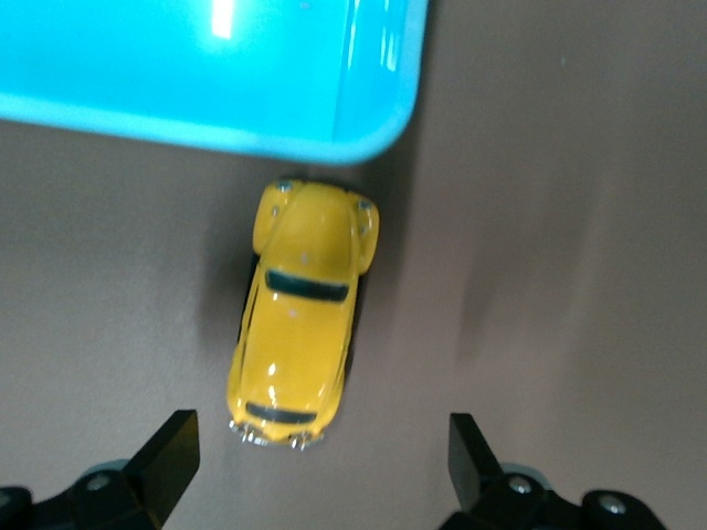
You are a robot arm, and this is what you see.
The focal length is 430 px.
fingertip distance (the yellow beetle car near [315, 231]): 7 cm.
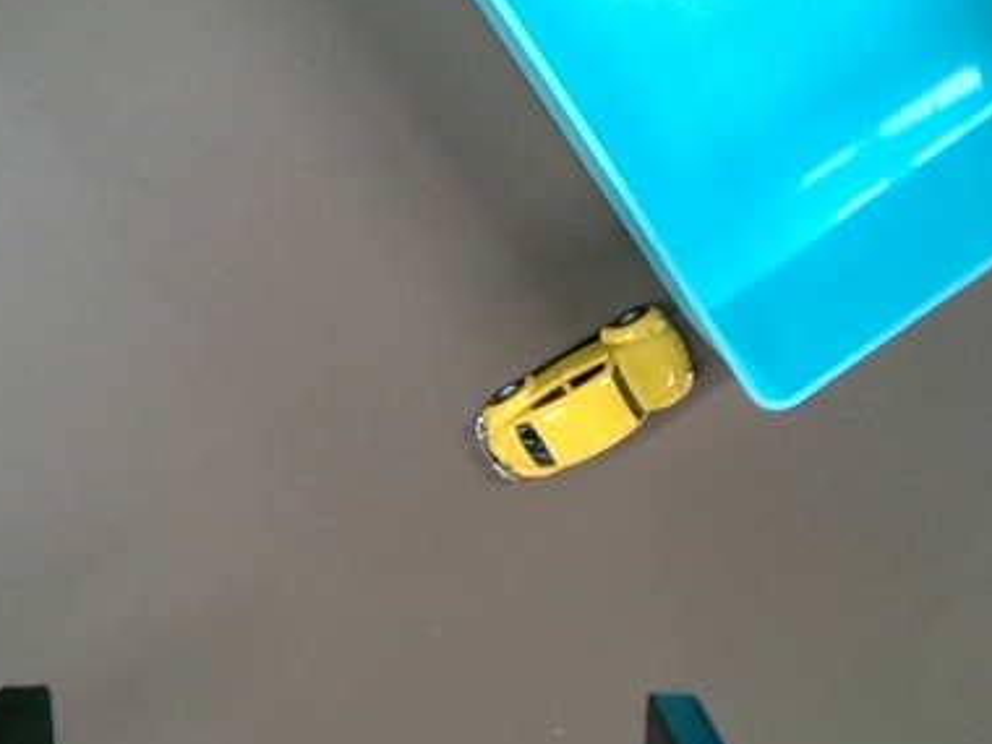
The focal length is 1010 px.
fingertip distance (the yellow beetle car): 32 cm.
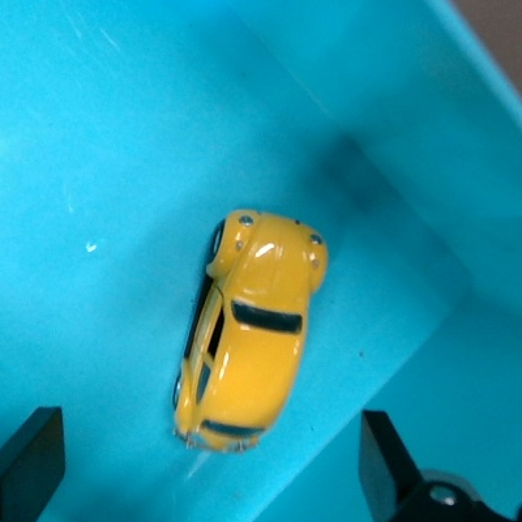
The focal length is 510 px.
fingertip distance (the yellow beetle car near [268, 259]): 7 cm.
